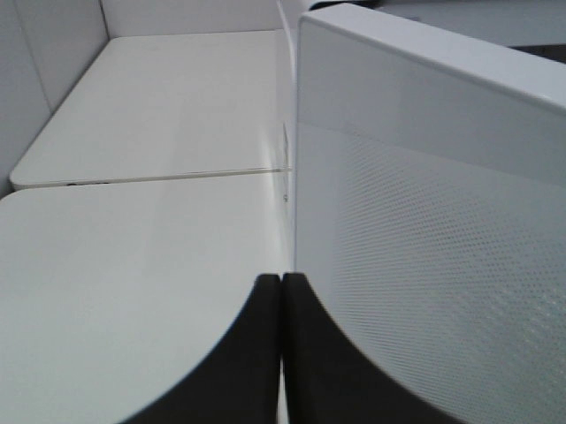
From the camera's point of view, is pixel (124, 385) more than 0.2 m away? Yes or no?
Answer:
Yes
